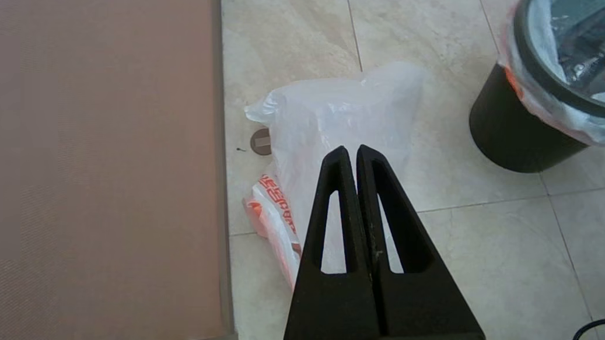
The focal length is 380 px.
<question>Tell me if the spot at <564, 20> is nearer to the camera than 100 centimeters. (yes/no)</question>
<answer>Yes</answer>
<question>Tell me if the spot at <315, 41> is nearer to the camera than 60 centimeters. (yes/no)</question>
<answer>No</answer>
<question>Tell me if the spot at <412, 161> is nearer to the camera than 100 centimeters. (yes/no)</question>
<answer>Yes</answer>
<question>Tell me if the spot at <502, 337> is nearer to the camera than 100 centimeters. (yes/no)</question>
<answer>Yes</answer>
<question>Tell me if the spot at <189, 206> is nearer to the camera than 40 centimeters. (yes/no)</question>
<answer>No</answer>
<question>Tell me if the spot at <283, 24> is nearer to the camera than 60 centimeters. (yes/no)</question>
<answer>No</answer>
